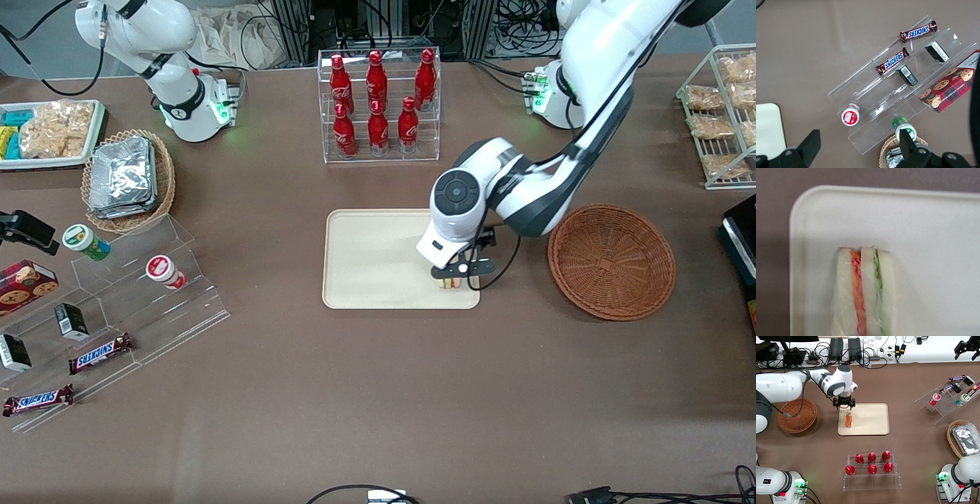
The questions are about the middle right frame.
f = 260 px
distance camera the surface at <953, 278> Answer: 0.254 metres.
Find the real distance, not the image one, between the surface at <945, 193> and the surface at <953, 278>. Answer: 0.077 metres.
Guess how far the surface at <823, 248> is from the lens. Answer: 0.255 metres.
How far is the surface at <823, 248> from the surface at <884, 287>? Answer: 0.074 metres.
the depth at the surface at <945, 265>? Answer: 0.252 metres.
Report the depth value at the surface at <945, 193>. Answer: 0.241 metres.
